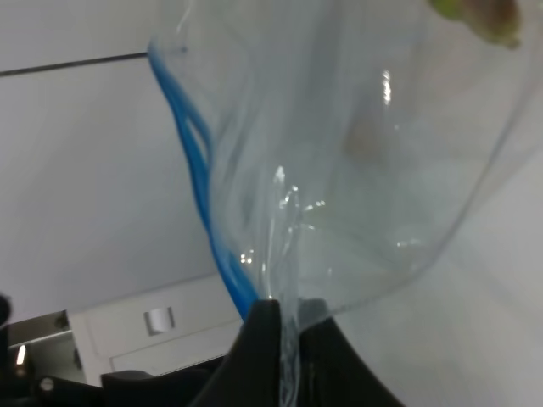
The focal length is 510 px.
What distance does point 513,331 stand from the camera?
10.71 inches

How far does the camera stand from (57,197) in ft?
2.238

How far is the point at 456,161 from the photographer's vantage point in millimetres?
306

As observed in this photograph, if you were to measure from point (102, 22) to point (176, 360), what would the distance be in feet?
2.813

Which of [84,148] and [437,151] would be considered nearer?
[437,151]

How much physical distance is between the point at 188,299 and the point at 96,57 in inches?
26.44

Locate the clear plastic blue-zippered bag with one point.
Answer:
(366, 170)

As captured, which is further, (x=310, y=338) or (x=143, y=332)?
(x=143, y=332)

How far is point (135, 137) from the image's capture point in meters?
0.672

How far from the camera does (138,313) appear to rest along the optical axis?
3.777ft

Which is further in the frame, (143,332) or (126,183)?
(143,332)

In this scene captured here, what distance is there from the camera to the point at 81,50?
603 mm

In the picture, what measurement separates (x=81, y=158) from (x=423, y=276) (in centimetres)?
49.0

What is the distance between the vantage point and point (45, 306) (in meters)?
0.741

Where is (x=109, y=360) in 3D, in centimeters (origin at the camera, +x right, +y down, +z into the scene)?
(-36.8, 35.5, 118.7)

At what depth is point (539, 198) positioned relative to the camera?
24.0 centimetres

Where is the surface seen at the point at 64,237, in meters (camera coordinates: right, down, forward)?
(-0.283, 0.043, 0.708)

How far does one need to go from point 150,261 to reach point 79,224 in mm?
118
